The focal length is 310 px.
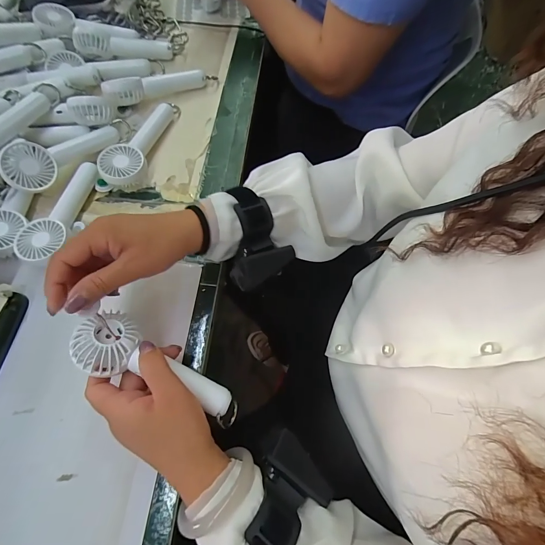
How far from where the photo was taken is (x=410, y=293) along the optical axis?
24.0 centimetres

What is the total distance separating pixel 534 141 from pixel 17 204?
48.8cm

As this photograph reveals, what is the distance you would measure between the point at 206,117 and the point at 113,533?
0.494 meters

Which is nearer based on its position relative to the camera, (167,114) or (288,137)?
(167,114)

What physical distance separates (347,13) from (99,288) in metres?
0.426

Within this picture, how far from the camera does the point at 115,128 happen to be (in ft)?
1.373

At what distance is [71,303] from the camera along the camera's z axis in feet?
0.759

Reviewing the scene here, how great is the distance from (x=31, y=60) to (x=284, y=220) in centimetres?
44.7

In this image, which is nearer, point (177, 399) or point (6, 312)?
point (177, 399)

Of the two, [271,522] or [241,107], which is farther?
[241,107]

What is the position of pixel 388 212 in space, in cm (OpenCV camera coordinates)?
(12.1, -6.4, 33.7)

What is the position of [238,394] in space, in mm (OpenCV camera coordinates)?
(-123, 428, 1129)

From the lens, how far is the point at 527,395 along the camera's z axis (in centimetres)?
16.8

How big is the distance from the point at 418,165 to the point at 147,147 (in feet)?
1.088

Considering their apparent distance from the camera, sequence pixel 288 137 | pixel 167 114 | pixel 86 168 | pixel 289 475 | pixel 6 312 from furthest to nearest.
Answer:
pixel 288 137 > pixel 167 114 > pixel 86 168 > pixel 6 312 > pixel 289 475

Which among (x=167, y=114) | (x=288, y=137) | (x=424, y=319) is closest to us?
(x=424, y=319)

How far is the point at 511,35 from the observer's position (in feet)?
4.336

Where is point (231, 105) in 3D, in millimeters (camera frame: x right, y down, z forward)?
(-63, -253, 463)

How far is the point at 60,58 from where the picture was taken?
0.437 meters

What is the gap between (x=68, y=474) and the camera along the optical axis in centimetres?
28.9

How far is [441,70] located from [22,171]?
0.636 meters

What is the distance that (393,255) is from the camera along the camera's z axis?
0.248m

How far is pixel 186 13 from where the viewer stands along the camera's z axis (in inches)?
21.48
